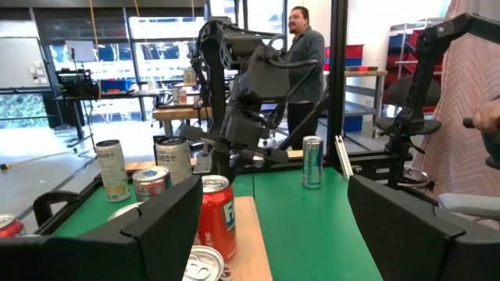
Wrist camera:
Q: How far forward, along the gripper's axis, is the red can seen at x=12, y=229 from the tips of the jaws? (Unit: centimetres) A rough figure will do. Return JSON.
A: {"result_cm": 20}
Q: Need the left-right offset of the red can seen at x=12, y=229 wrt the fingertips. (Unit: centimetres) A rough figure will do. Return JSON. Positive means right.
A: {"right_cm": -36}
